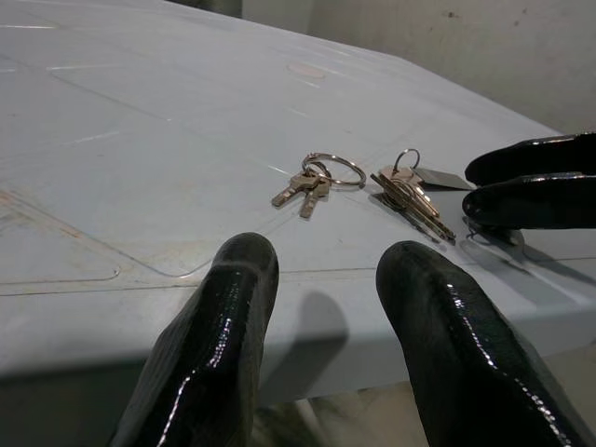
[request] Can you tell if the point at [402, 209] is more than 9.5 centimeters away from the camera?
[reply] yes
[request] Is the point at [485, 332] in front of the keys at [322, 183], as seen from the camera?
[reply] yes
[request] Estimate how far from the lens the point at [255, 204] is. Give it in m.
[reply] ~0.189 meters
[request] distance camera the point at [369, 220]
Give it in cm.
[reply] ~20.5 centimeters
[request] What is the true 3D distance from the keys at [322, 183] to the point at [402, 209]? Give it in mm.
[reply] ~50 millimeters
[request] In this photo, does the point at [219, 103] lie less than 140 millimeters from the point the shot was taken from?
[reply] no
